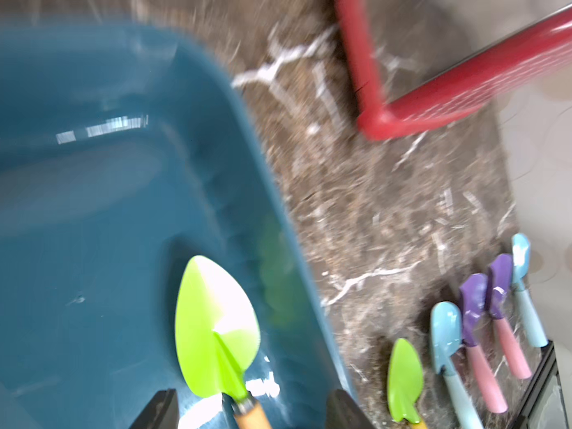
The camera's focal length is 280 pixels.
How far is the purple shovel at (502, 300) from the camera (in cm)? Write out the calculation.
Real span ≈ 19.9 cm
Edges: (495, 258), (515, 376)
Span in the image = √((515 − 495)² + (376 − 258)²) = 120 px
Distance from the camera = focal length × real span / span in the image = 280 × 19.9 / 120 = 46.4 cm
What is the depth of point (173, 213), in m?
0.207
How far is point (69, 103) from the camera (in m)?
0.156
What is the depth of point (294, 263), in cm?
18.2
